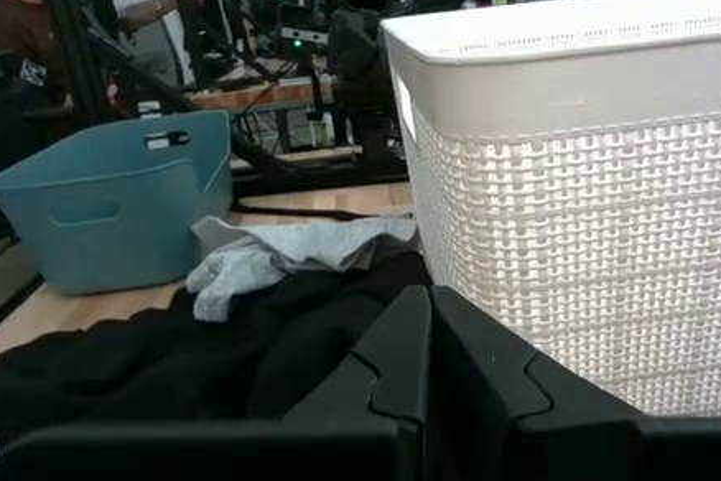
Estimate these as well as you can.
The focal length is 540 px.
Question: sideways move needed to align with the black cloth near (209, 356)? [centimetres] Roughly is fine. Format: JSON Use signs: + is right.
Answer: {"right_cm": -10}

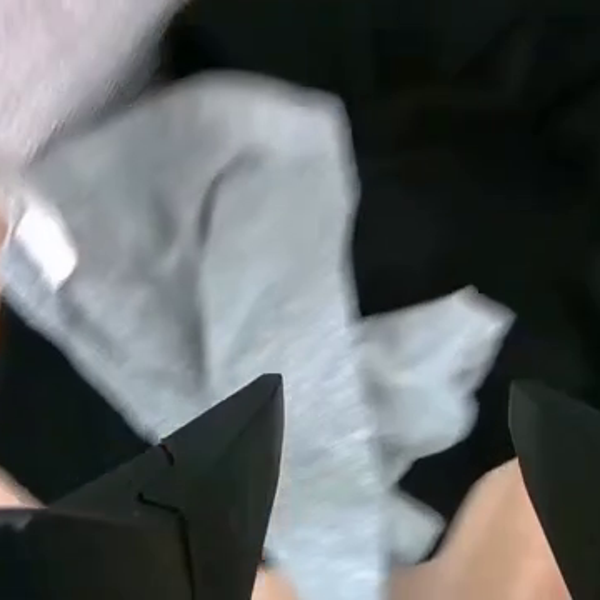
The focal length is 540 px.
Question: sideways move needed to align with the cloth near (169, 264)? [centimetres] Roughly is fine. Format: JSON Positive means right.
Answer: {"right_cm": -7}

